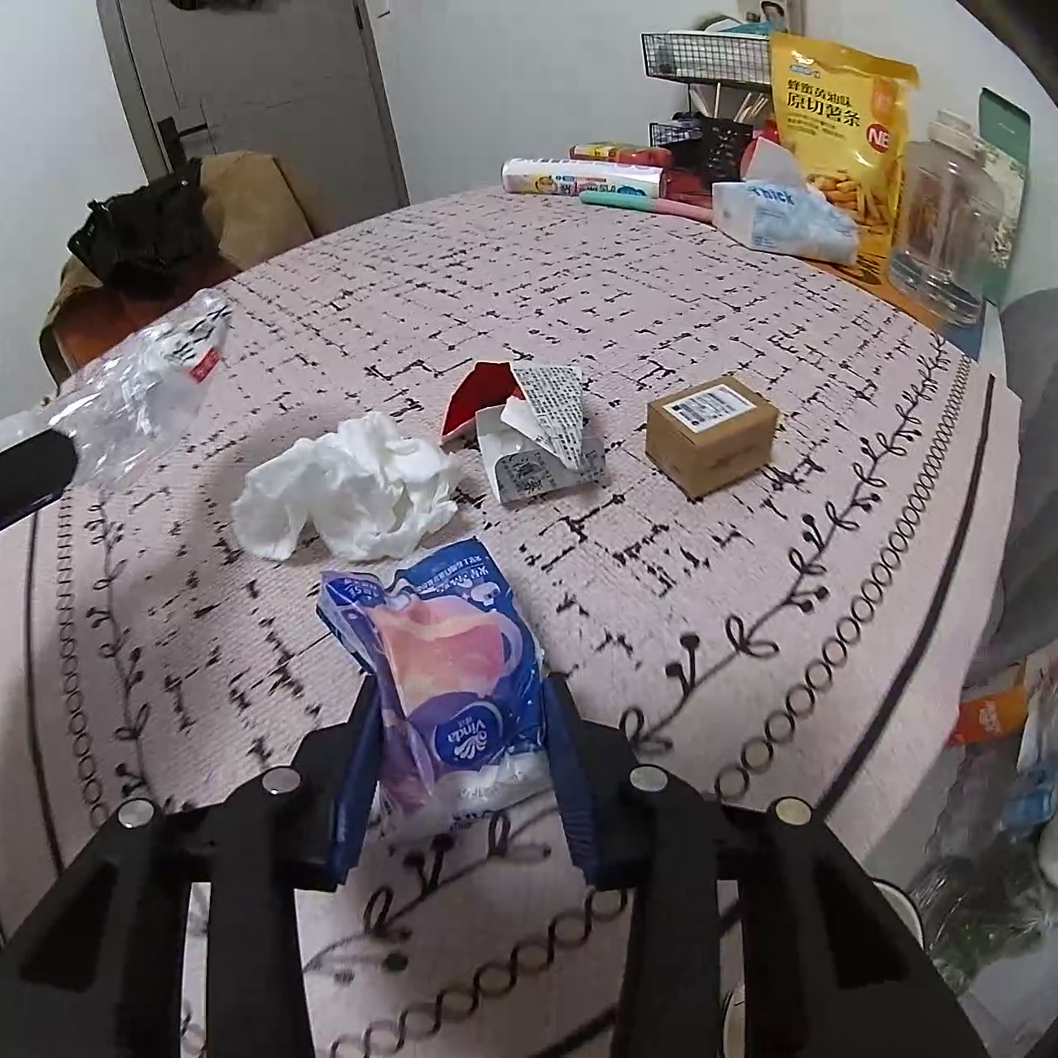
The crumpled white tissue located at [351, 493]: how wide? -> Around 4.6 cm
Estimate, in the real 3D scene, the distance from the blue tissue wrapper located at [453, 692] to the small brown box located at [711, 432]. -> Around 12.5 cm
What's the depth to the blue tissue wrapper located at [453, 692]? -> Around 11.3 cm
